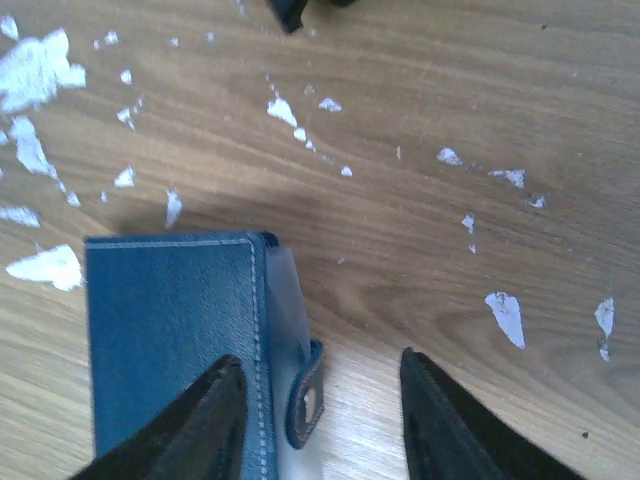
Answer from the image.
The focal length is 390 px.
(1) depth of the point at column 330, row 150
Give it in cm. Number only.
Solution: 15.1
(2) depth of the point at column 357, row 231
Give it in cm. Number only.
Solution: 15.0
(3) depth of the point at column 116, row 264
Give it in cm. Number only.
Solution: 13.7
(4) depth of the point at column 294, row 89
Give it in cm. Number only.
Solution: 15.3
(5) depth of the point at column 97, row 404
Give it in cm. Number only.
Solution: 14.3
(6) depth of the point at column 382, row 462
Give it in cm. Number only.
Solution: 14.9
